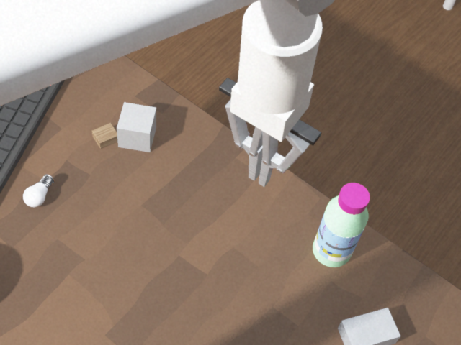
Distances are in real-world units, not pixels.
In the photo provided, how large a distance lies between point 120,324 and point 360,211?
0.28m

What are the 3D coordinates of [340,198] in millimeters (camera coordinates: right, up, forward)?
(110, -26, 762)

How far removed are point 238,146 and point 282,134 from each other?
94mm

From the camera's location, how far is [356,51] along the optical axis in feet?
6.90

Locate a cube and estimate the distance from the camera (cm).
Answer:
(137, 127), 88.7 cm

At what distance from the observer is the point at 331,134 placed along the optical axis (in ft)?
6.37

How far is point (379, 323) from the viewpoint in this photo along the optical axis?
79.6 centimetres

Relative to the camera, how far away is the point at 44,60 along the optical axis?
334mm

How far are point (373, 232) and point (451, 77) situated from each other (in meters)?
1.32

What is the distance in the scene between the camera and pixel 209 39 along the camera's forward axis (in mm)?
2084

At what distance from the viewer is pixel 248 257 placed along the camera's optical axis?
0.85m

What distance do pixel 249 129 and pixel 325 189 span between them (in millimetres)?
251

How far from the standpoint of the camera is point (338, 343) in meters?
0.80

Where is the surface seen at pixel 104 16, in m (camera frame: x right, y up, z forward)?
(-0.059, 0.073, 0.351)

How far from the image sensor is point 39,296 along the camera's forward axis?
31.74 inches

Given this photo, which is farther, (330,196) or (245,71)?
(330,196)

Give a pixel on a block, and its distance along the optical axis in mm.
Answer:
(105, 135), 908 mm

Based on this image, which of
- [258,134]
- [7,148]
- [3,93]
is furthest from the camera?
[7,148]

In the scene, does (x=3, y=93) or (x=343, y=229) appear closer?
(x=3, y=93)
